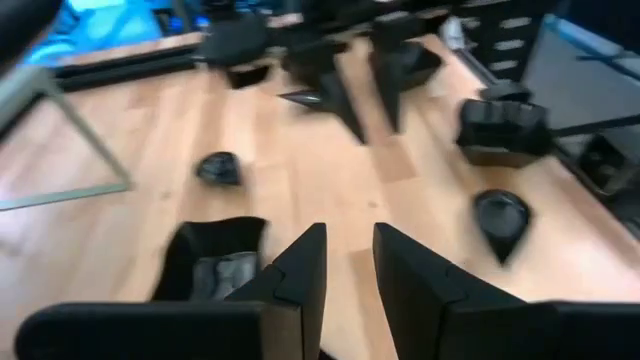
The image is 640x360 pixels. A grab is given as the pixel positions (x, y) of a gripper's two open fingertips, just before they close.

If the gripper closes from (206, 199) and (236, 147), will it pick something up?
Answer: Yes

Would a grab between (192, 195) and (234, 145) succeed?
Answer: Yes

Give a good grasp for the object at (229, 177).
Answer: [[208, 193], [237, 152]]

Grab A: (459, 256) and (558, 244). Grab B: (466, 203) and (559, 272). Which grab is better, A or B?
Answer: A

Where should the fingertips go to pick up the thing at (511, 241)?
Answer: [[477, 266], [535, 206]]

